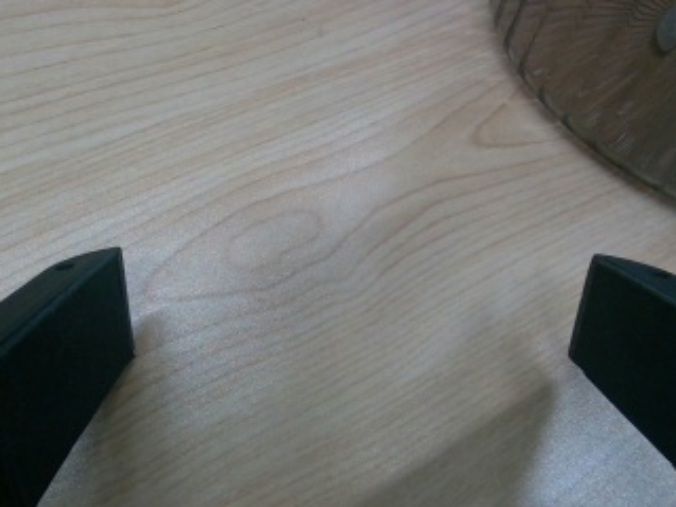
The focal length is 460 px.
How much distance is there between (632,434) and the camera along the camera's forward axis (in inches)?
3.88

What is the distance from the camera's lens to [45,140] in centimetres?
11.5

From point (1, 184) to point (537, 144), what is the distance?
0.472ft

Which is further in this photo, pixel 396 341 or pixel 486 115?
pixel 486 115

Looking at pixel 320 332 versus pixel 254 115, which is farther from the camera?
pixel 254 115

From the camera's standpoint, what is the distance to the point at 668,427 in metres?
0.073

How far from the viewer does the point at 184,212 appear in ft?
0.361

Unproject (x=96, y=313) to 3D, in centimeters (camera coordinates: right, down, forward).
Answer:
(-3.9, 1.0, 7.2)

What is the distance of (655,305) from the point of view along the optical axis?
74 millimetres

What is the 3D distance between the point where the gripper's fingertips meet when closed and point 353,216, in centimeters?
1.7

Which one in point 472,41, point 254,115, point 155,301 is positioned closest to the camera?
point 155,301

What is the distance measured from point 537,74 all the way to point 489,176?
39mm

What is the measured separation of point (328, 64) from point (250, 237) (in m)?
0.066

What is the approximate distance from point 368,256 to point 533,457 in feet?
0.176

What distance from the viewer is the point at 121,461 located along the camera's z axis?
3.27 inches

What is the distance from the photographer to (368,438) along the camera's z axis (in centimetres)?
9.1

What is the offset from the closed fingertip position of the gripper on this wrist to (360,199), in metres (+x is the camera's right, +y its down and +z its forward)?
(0.003, -0.021, 0.004)

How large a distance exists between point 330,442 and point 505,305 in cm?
5.1

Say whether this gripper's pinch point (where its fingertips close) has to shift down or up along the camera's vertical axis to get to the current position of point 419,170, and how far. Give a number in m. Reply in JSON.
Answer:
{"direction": "up", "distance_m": 0.030}

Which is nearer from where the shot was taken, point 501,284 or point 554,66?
point 501,284

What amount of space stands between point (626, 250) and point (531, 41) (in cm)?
6.6

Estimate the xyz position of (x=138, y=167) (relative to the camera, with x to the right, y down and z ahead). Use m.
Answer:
(-0.051, -0.022, 0.114)

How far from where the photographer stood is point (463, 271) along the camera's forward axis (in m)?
0.112

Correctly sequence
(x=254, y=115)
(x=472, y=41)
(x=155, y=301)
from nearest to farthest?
(x=155, y=301) < (x=254, y=115) < (x=472, y=41)

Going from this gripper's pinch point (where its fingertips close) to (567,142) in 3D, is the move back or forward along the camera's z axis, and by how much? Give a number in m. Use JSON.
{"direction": "forward", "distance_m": 0.024}

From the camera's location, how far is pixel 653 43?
0.359 ft

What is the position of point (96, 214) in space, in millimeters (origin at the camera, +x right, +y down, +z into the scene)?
(-58, -9, 107)
